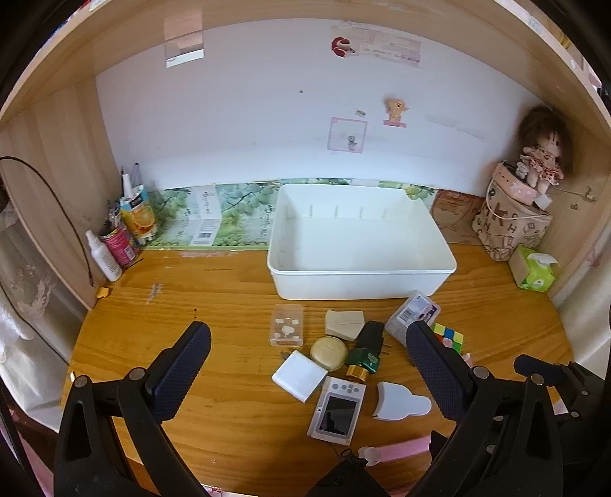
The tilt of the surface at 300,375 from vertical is 89°.
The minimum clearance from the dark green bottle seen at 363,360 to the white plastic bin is 45 millimeters.
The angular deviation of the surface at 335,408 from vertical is 89°.
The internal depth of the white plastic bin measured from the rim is 81 millimeters.
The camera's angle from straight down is 45°.
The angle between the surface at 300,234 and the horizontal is 1°.
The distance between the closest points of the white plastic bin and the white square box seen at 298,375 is 93 millimeters.
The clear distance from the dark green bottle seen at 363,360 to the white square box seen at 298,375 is 25 millimeters.
